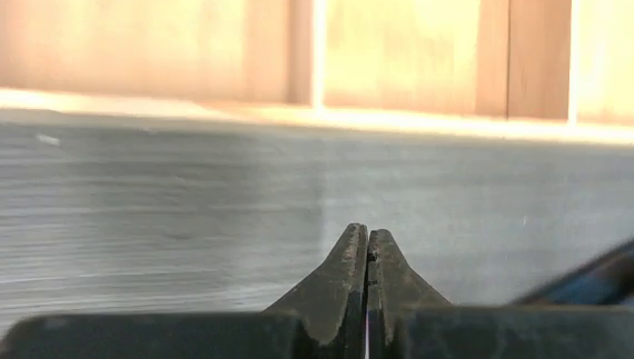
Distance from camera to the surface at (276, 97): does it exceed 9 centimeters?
yes
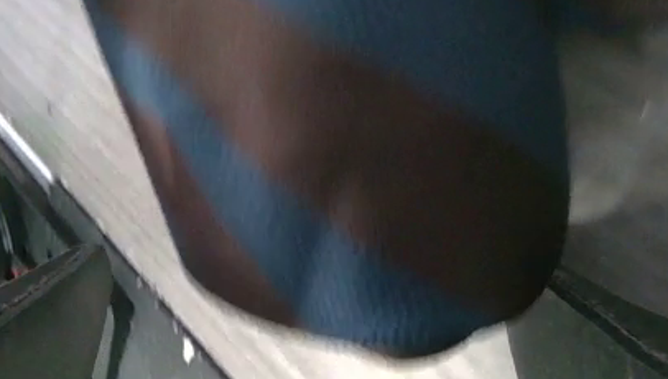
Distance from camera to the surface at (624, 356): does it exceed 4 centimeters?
yes
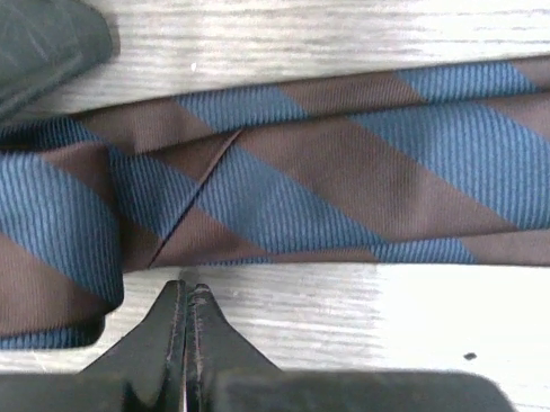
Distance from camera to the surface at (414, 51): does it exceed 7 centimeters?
yes
